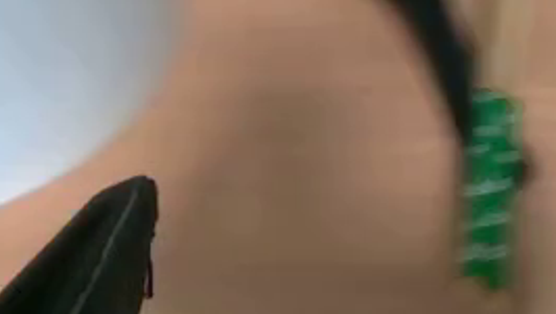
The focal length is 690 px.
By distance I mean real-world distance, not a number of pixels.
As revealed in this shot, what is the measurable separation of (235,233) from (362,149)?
58 millimetres

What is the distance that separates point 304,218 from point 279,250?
15mm

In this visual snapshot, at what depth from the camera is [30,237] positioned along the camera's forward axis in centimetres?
25.0

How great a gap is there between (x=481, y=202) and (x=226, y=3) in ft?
0.480

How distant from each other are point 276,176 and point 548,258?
103mm

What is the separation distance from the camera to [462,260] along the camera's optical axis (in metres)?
0.230

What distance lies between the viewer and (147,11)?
0.261m

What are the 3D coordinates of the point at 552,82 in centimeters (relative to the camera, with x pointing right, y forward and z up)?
(11.3, 27.5, 3.1)

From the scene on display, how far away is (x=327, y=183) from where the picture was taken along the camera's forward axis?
25.5 centimetres

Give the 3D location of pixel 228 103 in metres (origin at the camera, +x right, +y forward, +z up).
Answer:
(-0.018, 0.279, 0.020)

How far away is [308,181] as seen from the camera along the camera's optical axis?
10.10 inches

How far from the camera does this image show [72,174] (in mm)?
263

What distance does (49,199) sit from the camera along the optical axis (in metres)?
0.258

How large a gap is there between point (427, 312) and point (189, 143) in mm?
110

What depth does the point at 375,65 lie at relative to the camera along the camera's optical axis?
0.931ft

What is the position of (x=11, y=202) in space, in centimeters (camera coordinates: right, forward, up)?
(-9.4, 25.9, -1.7)

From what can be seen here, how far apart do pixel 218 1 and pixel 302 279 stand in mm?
136

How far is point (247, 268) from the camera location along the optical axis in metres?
0.240
